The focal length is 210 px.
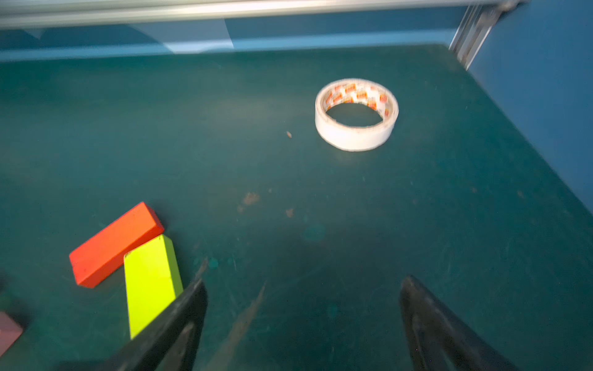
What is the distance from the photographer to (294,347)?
13.5cm

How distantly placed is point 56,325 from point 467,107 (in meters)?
0.435

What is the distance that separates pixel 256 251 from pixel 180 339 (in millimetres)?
91

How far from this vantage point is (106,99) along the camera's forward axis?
1.011 ft

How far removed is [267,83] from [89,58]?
0.363 metres

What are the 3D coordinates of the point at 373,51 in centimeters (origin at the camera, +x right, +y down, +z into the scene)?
(12.7, -18.7, 35.0)

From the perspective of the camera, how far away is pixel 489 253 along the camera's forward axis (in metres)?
0.161

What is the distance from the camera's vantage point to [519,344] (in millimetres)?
130

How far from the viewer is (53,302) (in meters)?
0.157

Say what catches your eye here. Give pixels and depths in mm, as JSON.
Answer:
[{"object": "green block", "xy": [147, 276], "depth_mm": 151}, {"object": "tape roll", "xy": [357, 113], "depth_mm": 260}, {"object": "red block", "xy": [115, 244], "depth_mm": 166}]

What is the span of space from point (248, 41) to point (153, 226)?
1.087 feet

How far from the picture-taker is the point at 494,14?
0.298m

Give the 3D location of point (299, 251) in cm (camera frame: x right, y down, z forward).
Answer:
(0.1, 6.2, 17.0)

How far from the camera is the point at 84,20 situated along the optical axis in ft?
1.005

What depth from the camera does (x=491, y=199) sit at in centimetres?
18.6

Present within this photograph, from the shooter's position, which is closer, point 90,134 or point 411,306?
point 411,306

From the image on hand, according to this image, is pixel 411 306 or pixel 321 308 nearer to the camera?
pixel 411 306

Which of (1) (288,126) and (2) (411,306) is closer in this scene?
(2) (411,306)
